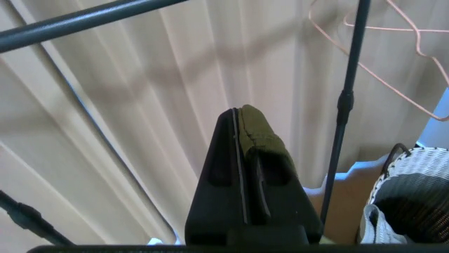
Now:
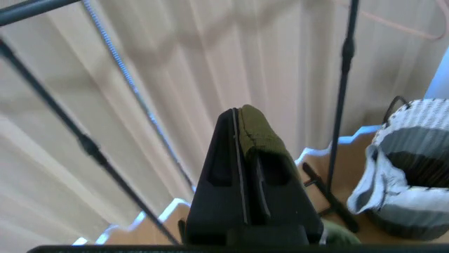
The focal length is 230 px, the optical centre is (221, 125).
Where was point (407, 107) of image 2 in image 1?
[407, 155]
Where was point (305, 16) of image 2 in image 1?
[298, 55]
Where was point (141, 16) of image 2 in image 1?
[108, 50]
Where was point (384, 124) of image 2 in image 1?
[383, 174]
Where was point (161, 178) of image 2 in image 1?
[135, 218]
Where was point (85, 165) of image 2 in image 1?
[44, 208]
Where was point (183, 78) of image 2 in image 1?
[159, 118]
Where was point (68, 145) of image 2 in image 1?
[21, 188]
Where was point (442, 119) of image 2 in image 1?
[443, 169]
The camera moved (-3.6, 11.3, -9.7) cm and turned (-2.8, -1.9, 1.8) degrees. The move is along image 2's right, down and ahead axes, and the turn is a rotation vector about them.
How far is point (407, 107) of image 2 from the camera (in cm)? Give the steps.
Match in image 1: (407, 155)
Lens distortion: small
Without the rotation = (407, 155) rotated by (2.8, 1.9, -1.8) degrees = (420, 138)
Disparity in y = 138 - 107 = 31 px
Pixels from centre = 138 - 125 = 13 px
Depth = (focal length * move down - pixels from centre * move ahead) / disparity = (230 * 11.3 - 13 * (-9.7)) / 31 = (2599 - (-126.1)) / 31 = 2725.1 / 31 = 87.9 cm
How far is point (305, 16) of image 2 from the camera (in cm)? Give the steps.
Match in image 1: (298, 55)
Lens distortion: small
Without the rotation = (298, 55) rotated by (2.8, 1.9, -1.8) degrees = (305, 39)
Disparity in y = 39 - 16 = 23 px
Pixels from centre = 39 - 125 = -86 px
Depth = (focal length * move down - pixels from centre * move ahead) / disparity = (230 * 11.3 - (-86) * (-9.7)) / 23 = (2599 - 834.2) / 23 = 1764.8 / 23 = 76.7 cm
